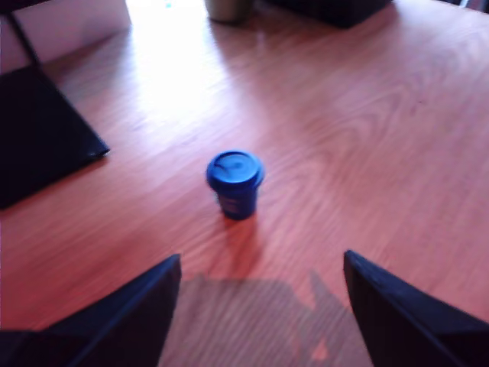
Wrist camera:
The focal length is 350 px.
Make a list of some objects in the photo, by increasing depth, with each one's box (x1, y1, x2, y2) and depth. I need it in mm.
- blue cup with lid: [206, 150, 264, 220]; 207 mm
- black flat base: [0, 67, 109, 209]; 286 mm

